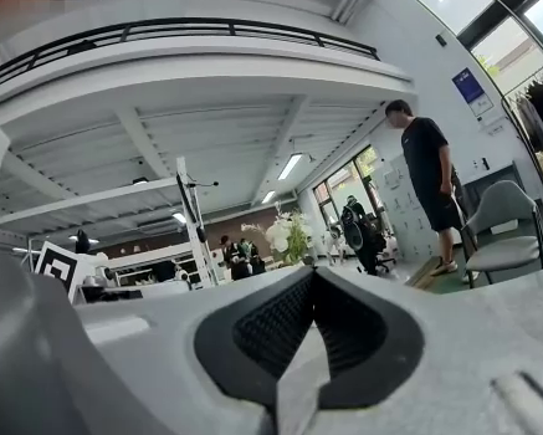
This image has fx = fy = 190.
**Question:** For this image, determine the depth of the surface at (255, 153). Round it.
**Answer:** approximately 3.4 metres

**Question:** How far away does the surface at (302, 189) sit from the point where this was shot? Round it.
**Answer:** approximately 5.2 metres

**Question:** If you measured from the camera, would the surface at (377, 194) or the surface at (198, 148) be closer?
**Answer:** the surface at (198, 148)

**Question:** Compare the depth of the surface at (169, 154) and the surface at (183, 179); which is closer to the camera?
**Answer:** the surface at (183, 179)

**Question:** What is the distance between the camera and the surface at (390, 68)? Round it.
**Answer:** approximately 1.8 metres

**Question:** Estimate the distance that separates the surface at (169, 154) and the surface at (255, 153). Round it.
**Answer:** approximately 1.5 metres

